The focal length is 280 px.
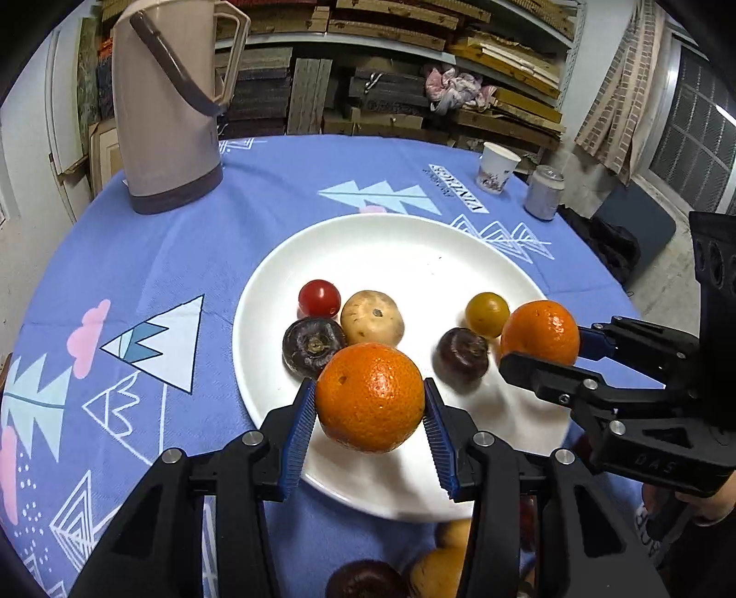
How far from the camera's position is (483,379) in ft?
0.658

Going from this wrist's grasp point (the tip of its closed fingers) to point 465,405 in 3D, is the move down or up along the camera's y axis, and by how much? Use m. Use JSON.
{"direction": "down", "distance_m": 0.031}

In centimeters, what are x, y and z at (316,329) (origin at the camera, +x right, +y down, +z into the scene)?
(-3.3, 1.0, 17.6)

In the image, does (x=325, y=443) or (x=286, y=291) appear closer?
(x=325, y=443)

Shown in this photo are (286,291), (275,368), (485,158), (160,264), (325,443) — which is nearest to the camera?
(325,443)

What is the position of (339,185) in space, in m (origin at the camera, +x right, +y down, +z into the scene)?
(-0.042, -0.184, 0.375)

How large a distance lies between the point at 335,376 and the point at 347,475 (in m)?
0.070

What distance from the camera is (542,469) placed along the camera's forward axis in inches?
2.52

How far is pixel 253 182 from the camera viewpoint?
354 mm

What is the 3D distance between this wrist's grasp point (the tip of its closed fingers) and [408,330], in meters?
0.097

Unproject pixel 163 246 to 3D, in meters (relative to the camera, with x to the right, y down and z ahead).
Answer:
(-0.232, -0.075, 0.251)

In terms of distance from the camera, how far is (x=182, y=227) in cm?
27.6

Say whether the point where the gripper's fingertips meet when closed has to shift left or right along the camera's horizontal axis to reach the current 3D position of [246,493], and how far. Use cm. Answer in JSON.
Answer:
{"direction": "left", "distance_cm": 3.0}

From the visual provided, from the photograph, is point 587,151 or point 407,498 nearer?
point 407,498

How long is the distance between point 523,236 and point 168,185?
51.1 centimetres

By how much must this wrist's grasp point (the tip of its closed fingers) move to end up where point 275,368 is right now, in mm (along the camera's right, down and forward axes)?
(-60, 1, 43)

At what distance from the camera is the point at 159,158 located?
0.245 meters

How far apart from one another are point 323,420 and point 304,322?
85 mm

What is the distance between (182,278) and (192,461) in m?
0.218

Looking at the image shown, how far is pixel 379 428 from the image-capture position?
0.313ft

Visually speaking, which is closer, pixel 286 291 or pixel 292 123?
pixel 286 291

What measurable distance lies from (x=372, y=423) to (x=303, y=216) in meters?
0.274

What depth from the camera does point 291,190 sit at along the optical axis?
348 millimetres

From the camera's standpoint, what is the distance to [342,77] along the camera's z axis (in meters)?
1.079

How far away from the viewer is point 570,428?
0.607ft

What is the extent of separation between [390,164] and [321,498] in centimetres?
49.6

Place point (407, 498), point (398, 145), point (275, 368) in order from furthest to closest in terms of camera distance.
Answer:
point (398, 145) > point (275, 368) > point (407, 498)
